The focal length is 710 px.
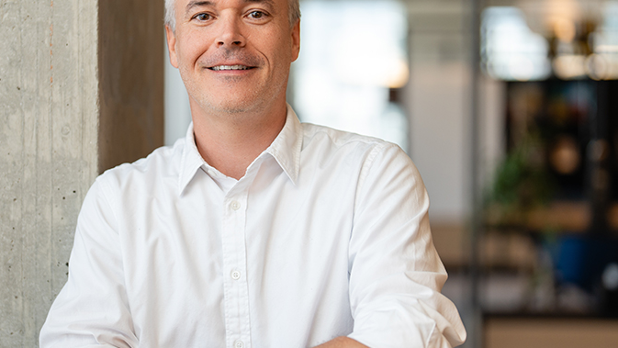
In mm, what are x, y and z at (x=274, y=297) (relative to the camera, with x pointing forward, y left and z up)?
(1379, 68, -239)

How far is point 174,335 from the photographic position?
139cm

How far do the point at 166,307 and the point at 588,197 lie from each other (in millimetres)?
4335

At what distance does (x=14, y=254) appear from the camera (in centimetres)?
157

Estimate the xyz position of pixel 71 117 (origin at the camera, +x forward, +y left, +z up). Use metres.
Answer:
(1.56, 0.53, 0.13)

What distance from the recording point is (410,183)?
1.35m

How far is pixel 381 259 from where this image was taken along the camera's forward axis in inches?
50.3

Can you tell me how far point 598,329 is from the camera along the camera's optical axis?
405 cm

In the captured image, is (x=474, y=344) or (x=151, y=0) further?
(x=474, y=344)

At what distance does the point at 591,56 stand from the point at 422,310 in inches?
156

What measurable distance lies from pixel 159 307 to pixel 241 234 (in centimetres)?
22

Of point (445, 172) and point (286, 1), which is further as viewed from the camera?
point (445, 172)

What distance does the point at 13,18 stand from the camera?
1.55 metres

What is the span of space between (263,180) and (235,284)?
0.21m

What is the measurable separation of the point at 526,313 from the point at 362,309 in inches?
123

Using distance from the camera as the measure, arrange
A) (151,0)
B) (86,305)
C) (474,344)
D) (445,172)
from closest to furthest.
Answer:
(86,305)
(151,0)
(474,344)
(445,172)

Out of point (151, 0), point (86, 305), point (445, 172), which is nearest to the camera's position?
point (86, 305)

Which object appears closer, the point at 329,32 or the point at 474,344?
the point at 474,344

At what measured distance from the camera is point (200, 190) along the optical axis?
1.44m

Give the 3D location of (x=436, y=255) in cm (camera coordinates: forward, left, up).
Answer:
(133, -24, -15)

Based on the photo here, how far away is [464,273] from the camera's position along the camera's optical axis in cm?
766

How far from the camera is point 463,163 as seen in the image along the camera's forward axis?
8.96 meters

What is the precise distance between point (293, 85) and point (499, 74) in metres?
4.18
